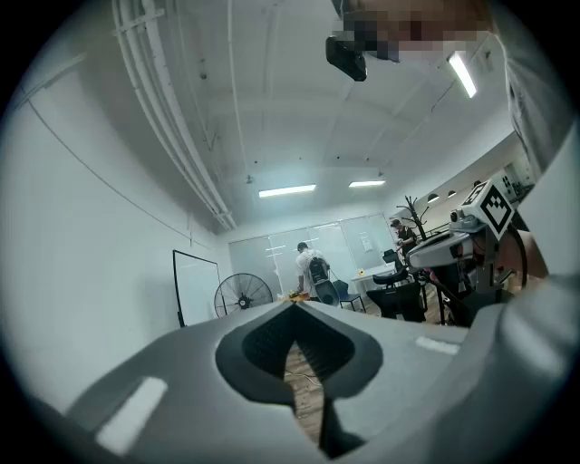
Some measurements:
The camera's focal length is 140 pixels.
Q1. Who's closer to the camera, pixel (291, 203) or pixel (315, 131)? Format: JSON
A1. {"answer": "pixel (315, 131)"}

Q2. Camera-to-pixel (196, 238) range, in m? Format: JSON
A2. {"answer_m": 2.1}

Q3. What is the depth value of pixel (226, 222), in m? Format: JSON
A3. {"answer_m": 2.9}

